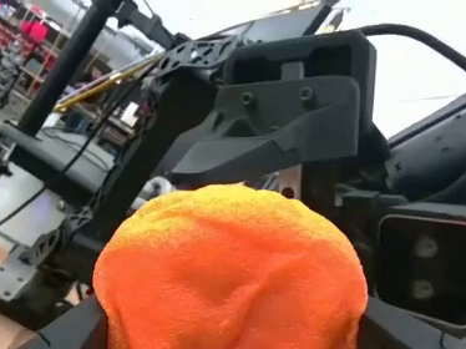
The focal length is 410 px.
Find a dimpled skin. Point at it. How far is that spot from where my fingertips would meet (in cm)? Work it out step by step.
Where the fingertips would meet: at (230, 299), depth ≈ 11.0 cm
Dimpled skin: at (229, 282), depth ≈ 8.2 cm
Ahead = object depth - fingertip depth = 8.2 - 11.0 = -2.8 cm
Right of the fingertips ≈ -0.3 cm
Down from the fingertips ≈ -0.8 cm
Straight-line distance = √(ahead² + right² + down²) = √((-2.8)² + (-0.3)² + (-0.8)²) = 2.9 cm
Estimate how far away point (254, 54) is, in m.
0.171
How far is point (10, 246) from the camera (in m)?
0.691
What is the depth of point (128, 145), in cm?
51.3
